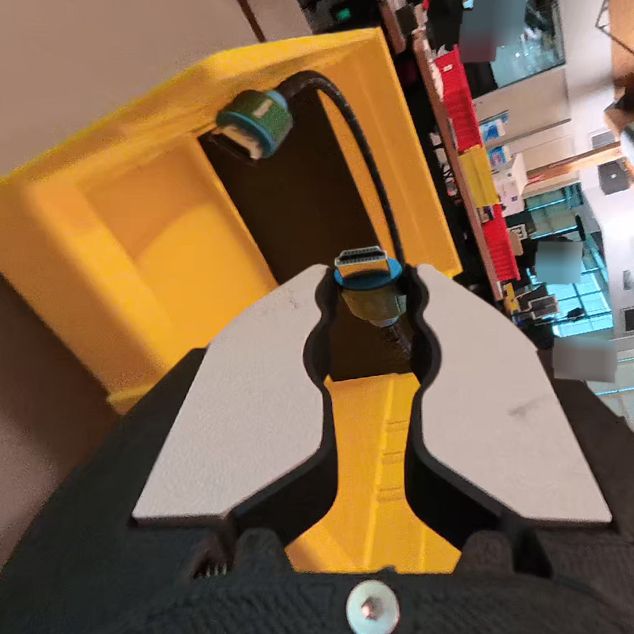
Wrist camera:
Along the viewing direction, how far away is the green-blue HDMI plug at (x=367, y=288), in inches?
roughly 4.9 inches
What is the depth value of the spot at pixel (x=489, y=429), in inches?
roughly 2.9 inches
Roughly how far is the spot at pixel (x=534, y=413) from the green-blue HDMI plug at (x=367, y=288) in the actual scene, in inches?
roughly 2.3 inches
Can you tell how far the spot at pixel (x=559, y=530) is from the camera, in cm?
roughly 5.9 centimeters
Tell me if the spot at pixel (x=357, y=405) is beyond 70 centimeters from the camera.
no
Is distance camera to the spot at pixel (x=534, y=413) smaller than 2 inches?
no
